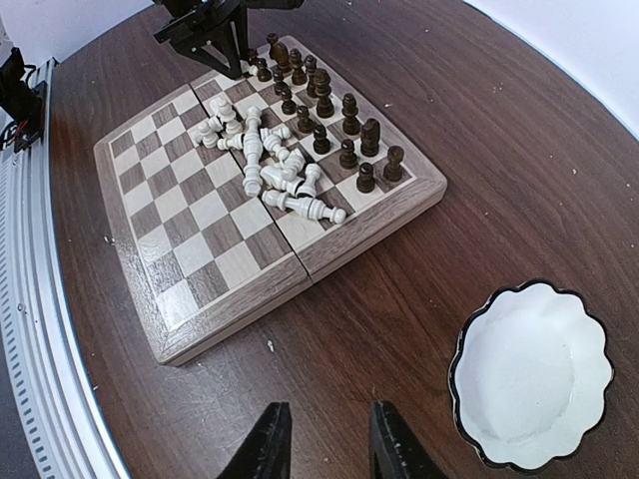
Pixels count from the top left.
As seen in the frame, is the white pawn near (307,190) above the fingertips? Yep.
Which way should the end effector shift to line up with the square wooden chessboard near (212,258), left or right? Left, I think.
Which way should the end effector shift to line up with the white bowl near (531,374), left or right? Right, I think.
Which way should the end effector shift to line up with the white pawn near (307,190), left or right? Left, I think.
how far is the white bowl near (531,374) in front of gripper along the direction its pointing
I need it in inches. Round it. 4 inches from the fingertips.
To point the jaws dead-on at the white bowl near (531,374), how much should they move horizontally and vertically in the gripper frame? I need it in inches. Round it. You'd move 6 inches right and 4 inches down.
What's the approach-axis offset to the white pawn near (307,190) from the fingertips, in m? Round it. Close to 0.19 metres.
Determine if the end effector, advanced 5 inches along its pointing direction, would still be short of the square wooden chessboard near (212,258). Yep
